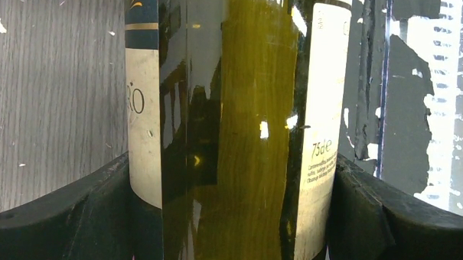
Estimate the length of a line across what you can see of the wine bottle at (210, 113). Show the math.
True size ≈ 6.3 cm
Edges: (128, 113), (340, 113)
Size in pixels = 340 − 128 = 212 px
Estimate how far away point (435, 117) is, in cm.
25.6
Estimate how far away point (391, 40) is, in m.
0.248
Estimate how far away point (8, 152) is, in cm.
19.2
